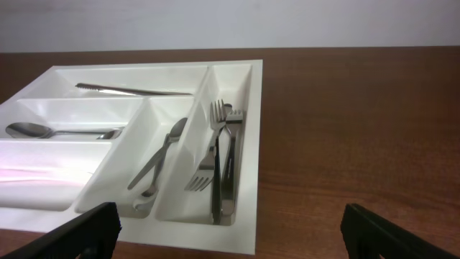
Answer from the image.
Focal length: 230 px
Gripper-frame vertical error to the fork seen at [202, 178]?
Down 3.9 inches

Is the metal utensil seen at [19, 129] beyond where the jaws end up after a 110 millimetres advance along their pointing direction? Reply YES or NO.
YES

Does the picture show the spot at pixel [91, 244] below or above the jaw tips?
Below

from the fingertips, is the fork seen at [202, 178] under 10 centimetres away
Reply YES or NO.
NO

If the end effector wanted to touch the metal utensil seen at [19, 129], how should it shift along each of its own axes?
Left 13.6 inches, then down 3.5 inches, then forward 10.7 inches

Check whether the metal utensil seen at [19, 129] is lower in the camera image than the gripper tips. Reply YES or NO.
NO

